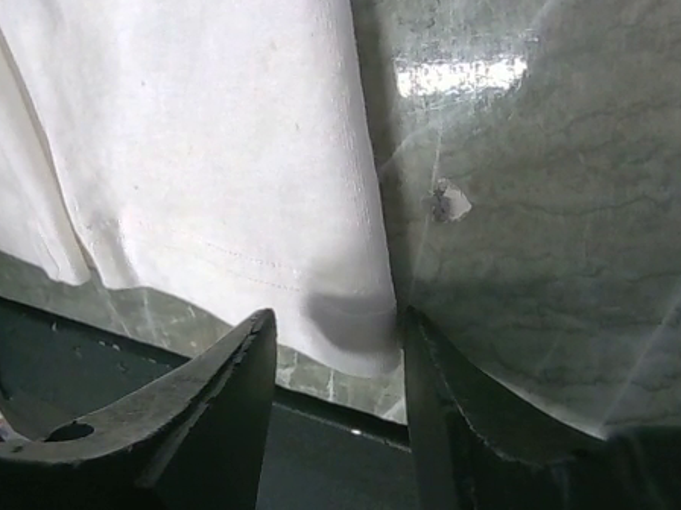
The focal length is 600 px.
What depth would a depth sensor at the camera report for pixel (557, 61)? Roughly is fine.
Roughly 98 millimetres from the viewpoint.
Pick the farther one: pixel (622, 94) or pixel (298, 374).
Pixel (298, 374), by depth.
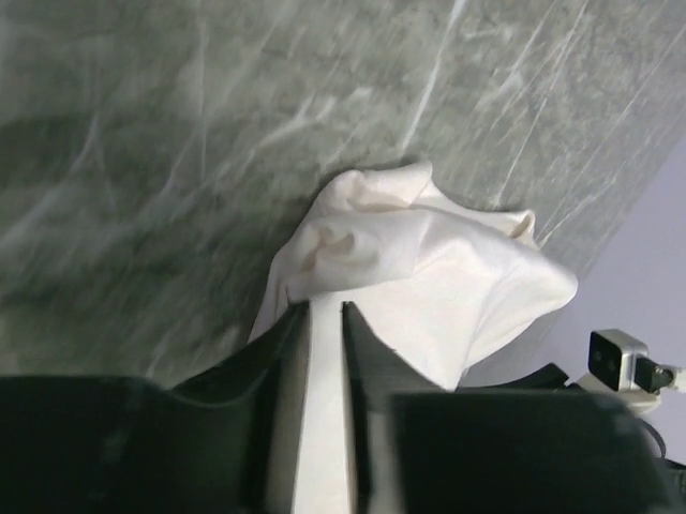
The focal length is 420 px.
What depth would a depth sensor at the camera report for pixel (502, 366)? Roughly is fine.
Roughly 562 millimetres from the viewpoint.
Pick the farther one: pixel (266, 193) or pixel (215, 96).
Pixel (266, 193), by depth.
